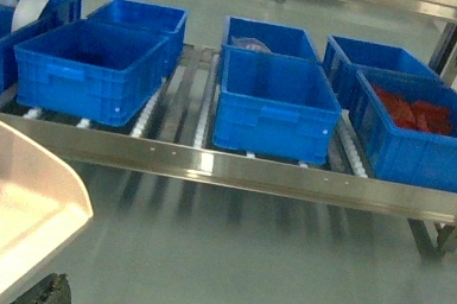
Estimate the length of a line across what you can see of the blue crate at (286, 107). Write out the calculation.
Actual size ≈ 31.4 cm
Endpoints: (220, 96), (338, 116)
Apparent size = √((338 - 220)² + (116 - 96)²) = 120 px
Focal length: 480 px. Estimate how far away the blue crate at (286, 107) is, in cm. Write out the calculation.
Distance from the camera = focal length · actual size / apparent size = 480 · 31.4 / 120 = 125.6 cm
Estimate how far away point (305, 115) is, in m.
1.246
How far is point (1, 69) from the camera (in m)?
1.302
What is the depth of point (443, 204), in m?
1.302
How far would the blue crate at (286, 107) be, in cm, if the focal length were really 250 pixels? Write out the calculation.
Distance from the camera = focal length · actual size / apparent size = 250 · 31.4 / 120 = 65.4 cm
